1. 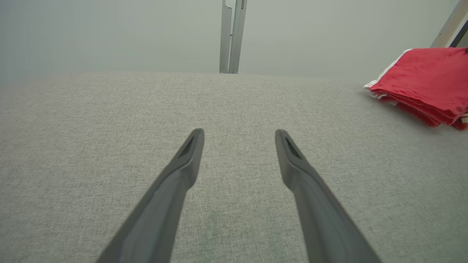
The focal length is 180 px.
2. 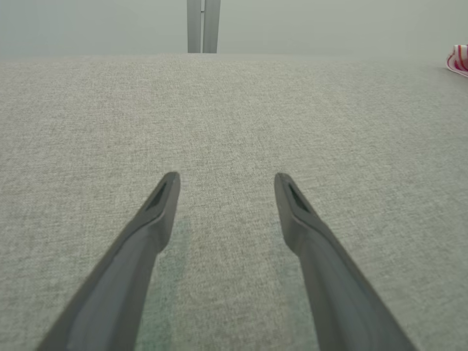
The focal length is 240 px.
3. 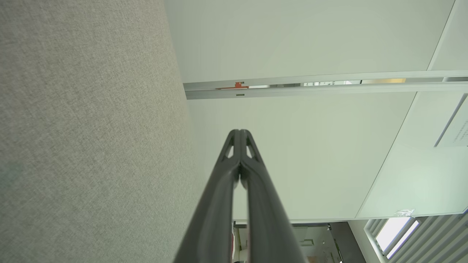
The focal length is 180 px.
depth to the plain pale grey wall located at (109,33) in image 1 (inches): 22.3
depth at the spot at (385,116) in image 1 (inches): 12.1
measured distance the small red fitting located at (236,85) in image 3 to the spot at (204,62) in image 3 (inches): 6.4
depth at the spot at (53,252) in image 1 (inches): 4.7
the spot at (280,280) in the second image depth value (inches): 4.3
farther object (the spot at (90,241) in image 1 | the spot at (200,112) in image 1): spot at (200,112) in image 1
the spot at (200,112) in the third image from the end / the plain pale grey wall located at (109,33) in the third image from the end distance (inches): 21.6
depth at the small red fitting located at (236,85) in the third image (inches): 29.1
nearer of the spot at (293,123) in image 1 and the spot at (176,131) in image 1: spot at (176,131) in image 1
